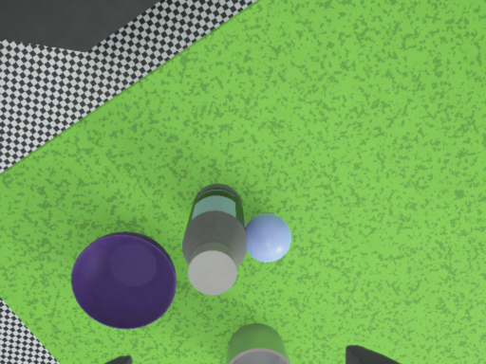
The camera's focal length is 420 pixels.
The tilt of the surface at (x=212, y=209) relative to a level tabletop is 90°.
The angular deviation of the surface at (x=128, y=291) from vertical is 52°.
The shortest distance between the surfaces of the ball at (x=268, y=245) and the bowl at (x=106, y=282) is 6.3 cm.
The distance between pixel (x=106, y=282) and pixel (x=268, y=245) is 15.9 cm.
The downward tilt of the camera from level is 76°.
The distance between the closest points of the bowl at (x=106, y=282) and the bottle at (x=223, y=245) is 3.0 cm.
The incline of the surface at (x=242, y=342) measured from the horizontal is 85°.
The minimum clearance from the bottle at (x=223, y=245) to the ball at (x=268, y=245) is 0.5 cm.
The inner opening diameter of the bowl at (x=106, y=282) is 8.7 cm.
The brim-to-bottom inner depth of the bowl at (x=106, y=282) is 3.6 cm.
